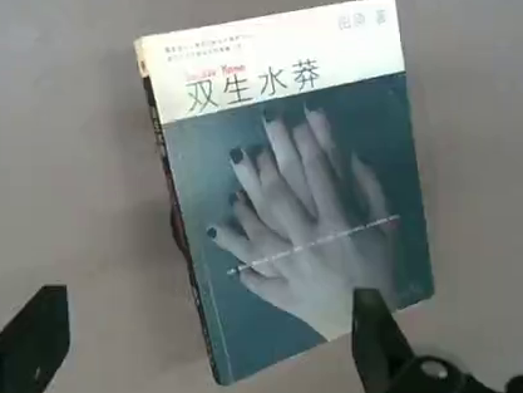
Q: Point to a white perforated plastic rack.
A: The camera can't see the white perforated plastic rack from here.
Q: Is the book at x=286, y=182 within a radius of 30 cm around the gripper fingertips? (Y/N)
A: Y
